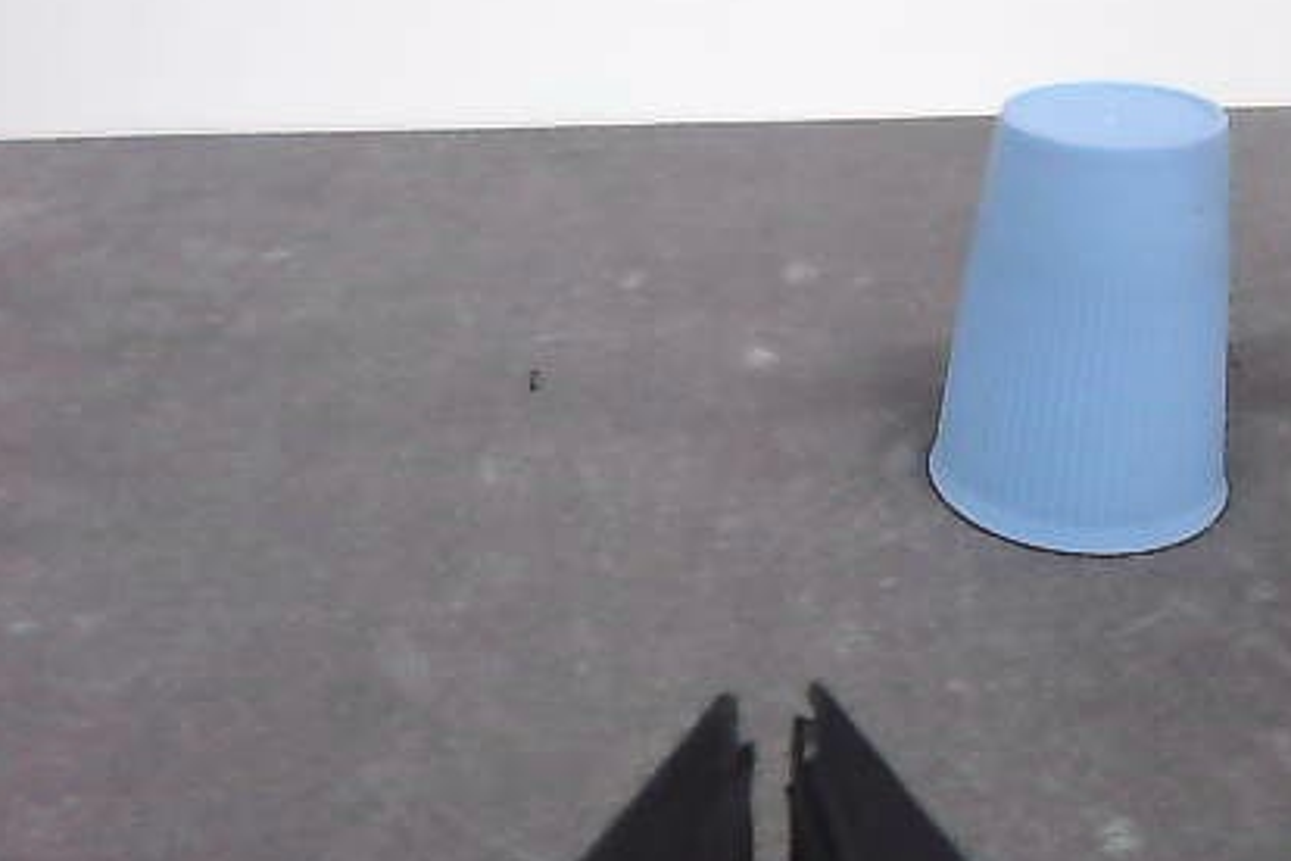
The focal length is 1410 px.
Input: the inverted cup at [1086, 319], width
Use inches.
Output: My estimate is 2.8 inches.
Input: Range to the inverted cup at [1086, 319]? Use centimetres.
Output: Depth: 35.8 centimetres.
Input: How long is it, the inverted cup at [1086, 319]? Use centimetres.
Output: close to 12.6 centimetres
